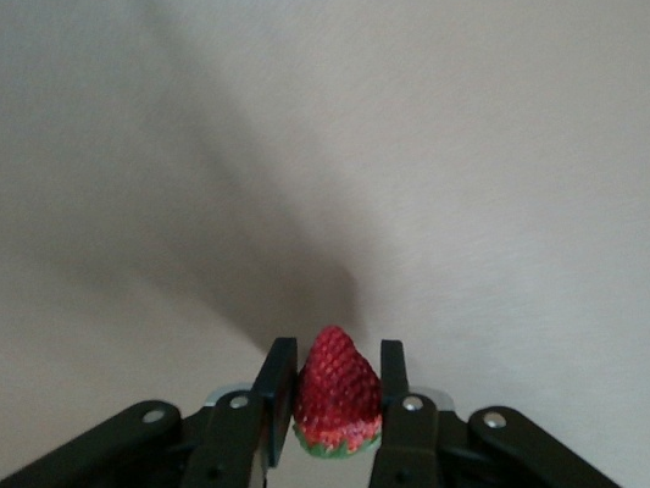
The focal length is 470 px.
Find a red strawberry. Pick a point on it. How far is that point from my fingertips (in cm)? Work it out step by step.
Where the fingertips would meet: pixel (337, 385), depth ≈ 16.4 cm
Red strawberry: pixel (337, 411), depth ≈ 13.6 cm
Ahead = object depth - fingertip depth = 13.6 - 16.4 = -2.8 cm
Right of the fingertips ≈ 0.2 cm
Down from the fingertips ≈ -0.3 cm
Total distance = sqrt(ahead^2 + right^2 + down^2) = sqrt((-2.8)^2 + 0.2^2 + (-0.3)^2) = 2.8 cm
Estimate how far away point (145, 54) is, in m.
0.155
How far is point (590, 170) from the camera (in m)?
0.178
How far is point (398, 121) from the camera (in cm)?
16.7
